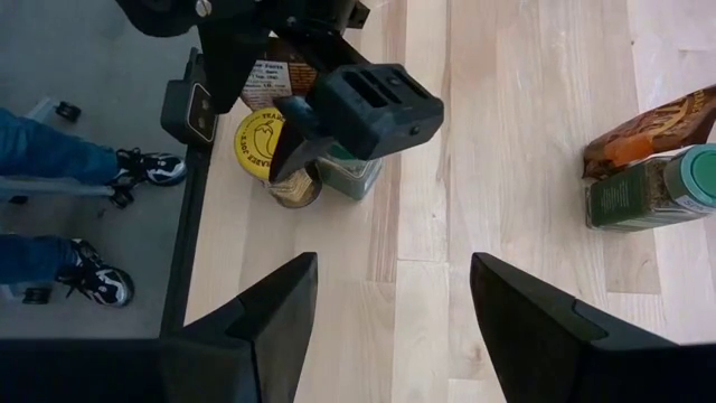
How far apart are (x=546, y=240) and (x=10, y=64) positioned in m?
1.780

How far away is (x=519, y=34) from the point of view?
378mm

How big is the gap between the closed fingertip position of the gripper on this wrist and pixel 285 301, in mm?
44

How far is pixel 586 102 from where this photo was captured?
36.0 centimetres

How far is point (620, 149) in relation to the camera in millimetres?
298

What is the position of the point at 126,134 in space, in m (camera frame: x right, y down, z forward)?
(-0.787, -0.228, 1.214)

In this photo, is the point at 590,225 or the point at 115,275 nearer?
the point at 590,225

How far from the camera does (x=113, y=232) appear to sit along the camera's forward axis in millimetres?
1155

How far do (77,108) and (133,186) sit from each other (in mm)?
337

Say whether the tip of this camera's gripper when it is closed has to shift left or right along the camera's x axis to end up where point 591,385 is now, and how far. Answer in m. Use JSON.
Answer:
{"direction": "right", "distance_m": 0.027}

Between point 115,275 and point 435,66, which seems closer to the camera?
point 435,66

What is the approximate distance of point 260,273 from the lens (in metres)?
0.327

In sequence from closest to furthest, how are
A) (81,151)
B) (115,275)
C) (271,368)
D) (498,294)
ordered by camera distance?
1. (271,368)
2. (498,294)
3. (81,151)
4. (115,275)

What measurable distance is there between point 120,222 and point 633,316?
132.4 centimetres

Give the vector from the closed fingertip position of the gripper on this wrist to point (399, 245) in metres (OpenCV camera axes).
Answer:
(0.026, 0.021, 0.221)

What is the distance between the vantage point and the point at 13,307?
42.98 inches

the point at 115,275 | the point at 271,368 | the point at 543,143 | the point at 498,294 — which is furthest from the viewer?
the point at 115,275

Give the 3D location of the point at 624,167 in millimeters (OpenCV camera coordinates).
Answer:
(216, -29, 293)

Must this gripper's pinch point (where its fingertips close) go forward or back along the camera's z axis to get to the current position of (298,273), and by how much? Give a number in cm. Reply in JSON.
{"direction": "back", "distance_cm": 2.3}

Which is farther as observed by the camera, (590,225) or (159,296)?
(159,296)

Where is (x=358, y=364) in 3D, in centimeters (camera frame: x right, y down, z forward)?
(-0.1, 13.8, 30.8)

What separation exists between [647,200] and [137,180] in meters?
1.283

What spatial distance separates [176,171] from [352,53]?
1.163 meters

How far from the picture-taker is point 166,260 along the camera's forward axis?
1.132m

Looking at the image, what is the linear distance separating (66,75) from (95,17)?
0.816 ft

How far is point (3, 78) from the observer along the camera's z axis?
4.152 ft

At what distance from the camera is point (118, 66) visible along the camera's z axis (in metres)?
1.272
